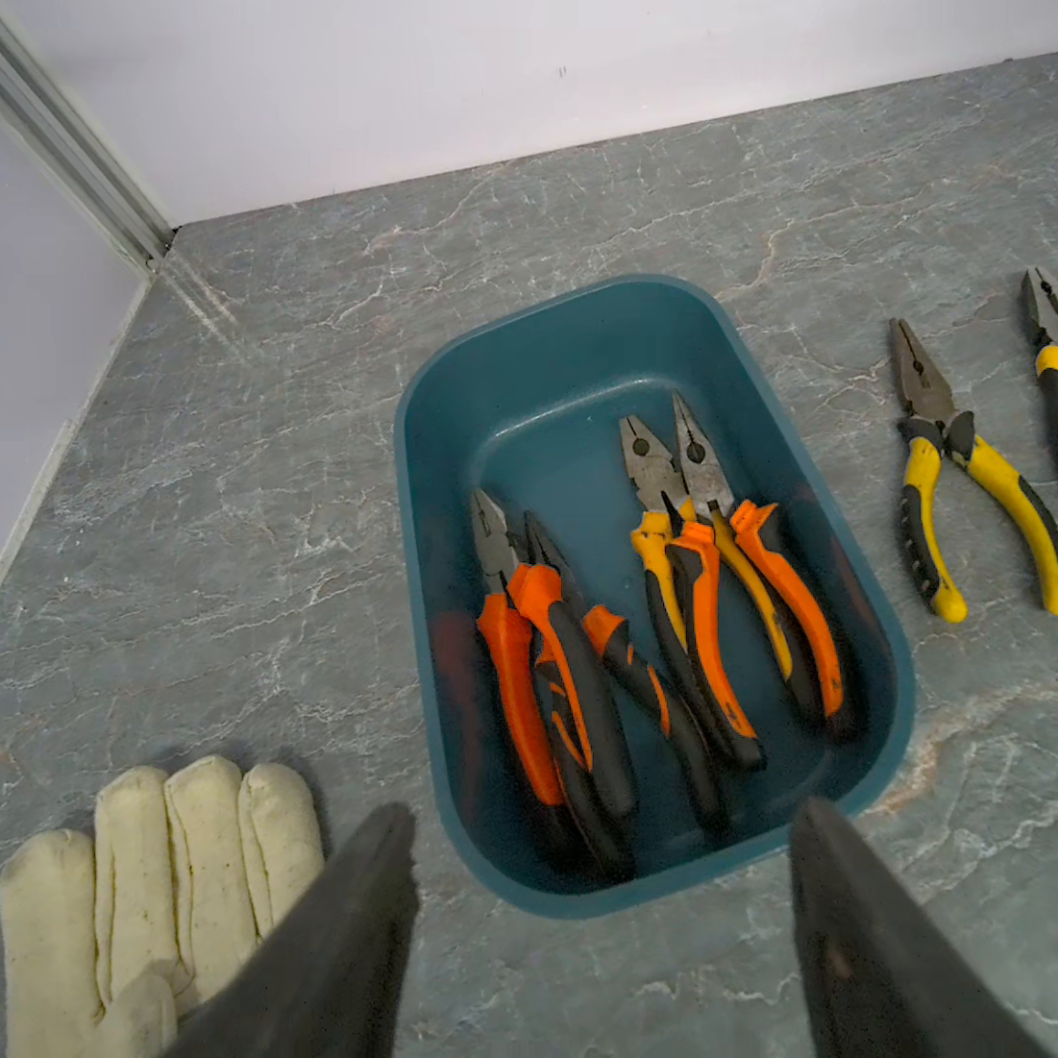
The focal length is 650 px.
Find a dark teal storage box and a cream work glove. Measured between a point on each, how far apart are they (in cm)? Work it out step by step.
Dark teal storage box: at (554, 334), depth ≈ 34.0 cm
Cream work glove: at (156, 862), depth ≈ 27.6 cm
Gap in the image plane ≈ 27.9 cm
Depth gap = 34.0 − 27.6 = 6.4 cm
Distance = √(gap in the image plane² + depth gap²) = √(27.9² + 6.4²) = 28.6 cm
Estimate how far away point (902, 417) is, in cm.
33.0
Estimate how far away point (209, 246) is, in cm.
54.6
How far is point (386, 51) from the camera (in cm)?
48.2
